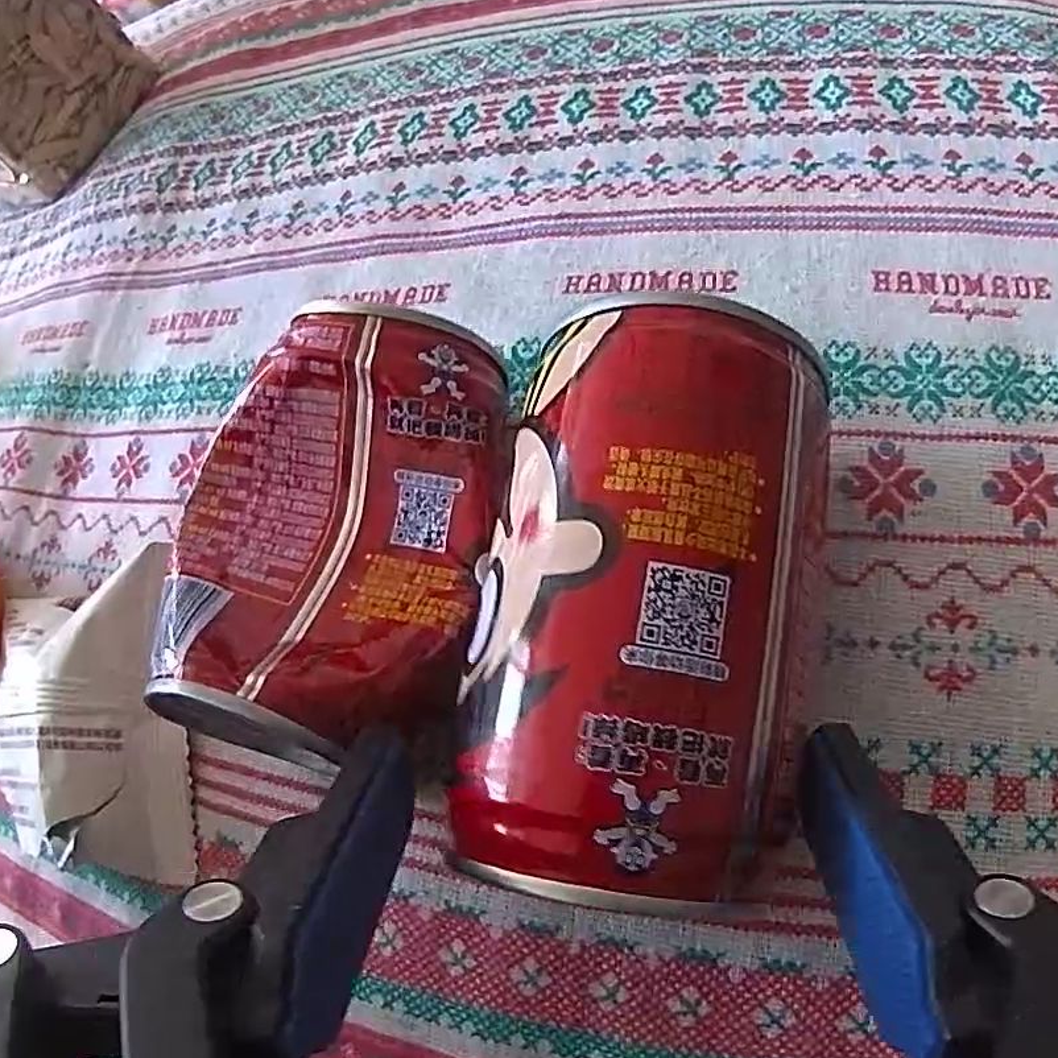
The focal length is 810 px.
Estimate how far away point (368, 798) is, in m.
0.098
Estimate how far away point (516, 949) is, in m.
0.132
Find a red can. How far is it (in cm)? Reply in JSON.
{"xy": [637, 664], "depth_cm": 9.7}
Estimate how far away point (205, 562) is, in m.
0.135
